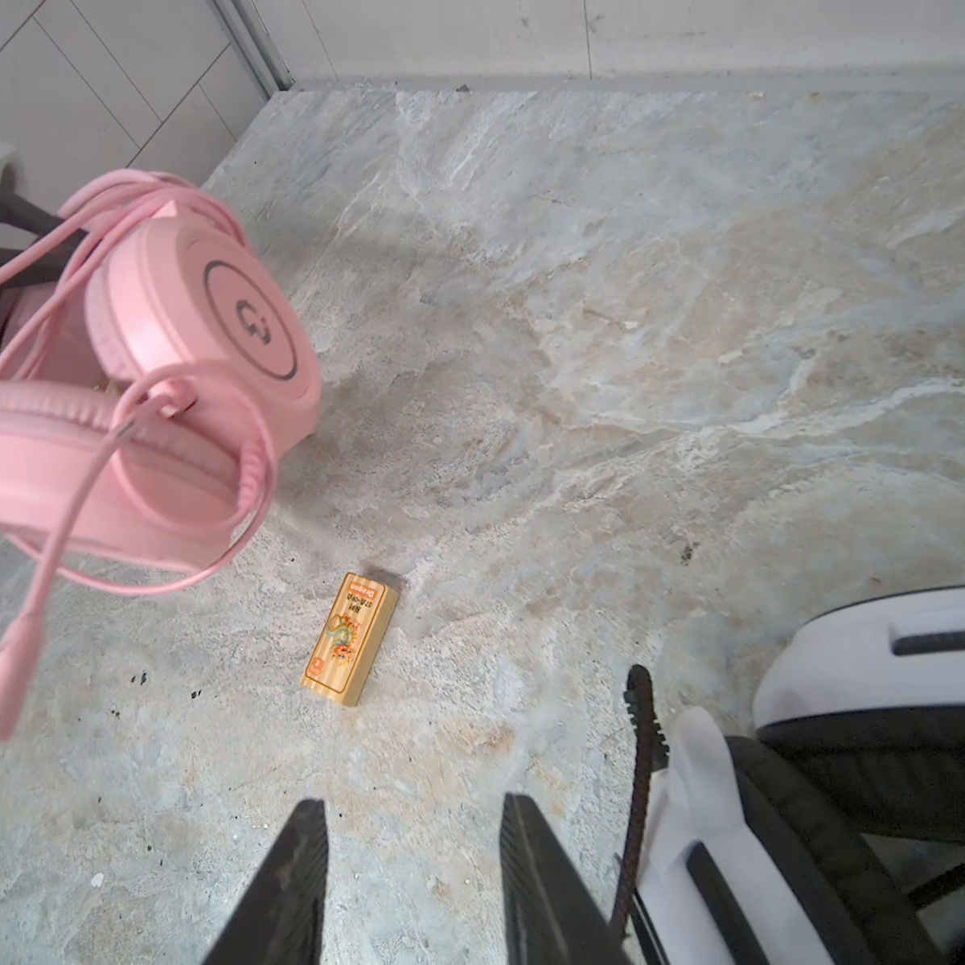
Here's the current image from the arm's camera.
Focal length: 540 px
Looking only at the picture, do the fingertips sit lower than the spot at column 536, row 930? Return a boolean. False
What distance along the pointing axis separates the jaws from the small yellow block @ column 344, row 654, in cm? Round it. 16cm
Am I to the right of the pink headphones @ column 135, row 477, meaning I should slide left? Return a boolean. True
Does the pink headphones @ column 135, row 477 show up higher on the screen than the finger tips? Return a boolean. True
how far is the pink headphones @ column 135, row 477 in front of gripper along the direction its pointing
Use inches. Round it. 4in
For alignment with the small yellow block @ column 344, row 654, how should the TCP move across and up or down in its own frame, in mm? Left 31mm, down 95mm
